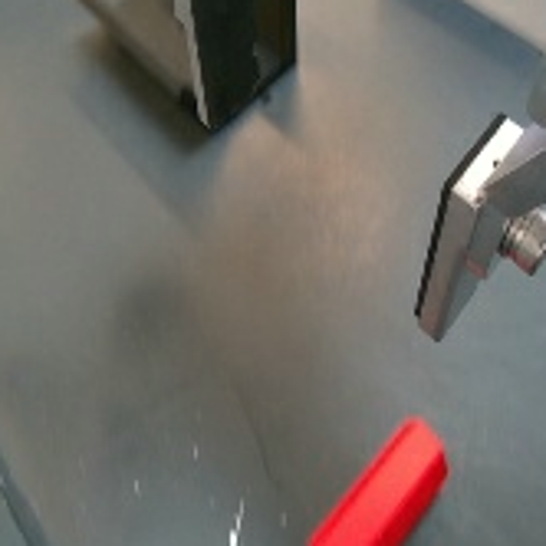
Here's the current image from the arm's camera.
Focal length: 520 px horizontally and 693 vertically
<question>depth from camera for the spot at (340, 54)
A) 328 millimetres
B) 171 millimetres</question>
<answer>A</answer>
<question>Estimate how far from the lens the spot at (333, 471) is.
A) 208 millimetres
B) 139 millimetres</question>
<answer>A</answer>
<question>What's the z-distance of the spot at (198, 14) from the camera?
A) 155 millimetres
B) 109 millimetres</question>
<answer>A</answer>
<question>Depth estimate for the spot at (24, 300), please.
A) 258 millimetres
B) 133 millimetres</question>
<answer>A</answer>
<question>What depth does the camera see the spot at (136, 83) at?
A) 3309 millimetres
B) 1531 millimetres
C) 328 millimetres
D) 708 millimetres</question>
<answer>C</answer>
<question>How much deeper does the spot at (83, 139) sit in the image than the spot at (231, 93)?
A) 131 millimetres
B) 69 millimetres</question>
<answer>A</answer>
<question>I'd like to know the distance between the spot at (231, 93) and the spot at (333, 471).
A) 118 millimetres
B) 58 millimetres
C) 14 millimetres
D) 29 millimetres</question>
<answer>A</answer>
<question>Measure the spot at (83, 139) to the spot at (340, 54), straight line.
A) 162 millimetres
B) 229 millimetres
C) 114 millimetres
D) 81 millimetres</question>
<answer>A</answer>
